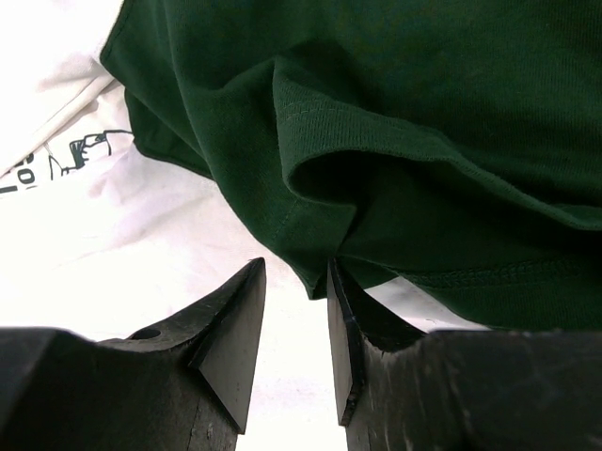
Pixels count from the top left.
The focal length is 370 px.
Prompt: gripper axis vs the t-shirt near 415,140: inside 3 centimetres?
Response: No

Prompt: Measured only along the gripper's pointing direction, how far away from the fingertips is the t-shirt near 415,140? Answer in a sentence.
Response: The t-shirt near 415,140 lies ahead of the gripper tips, along the gripper axis, by 0.9 centimetres.

